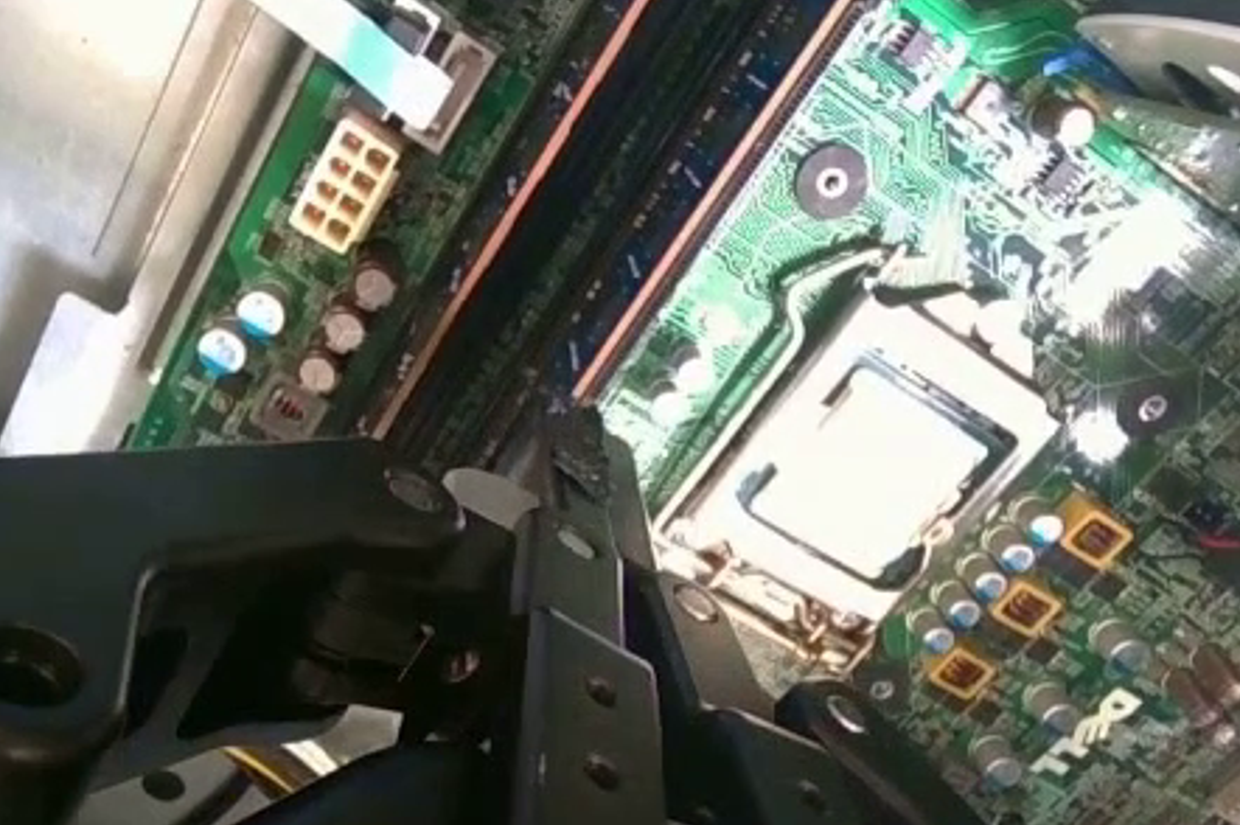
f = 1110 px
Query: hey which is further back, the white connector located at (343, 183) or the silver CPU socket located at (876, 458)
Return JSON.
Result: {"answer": "silver CPU socket"}
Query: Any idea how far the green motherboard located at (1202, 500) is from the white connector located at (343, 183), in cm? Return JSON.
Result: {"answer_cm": 16.7}
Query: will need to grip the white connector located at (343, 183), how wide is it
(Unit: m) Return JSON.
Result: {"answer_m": 0.011}
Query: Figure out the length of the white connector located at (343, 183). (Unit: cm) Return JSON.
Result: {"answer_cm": 2.0}
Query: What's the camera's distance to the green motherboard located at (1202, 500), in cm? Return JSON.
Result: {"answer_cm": 20.8}
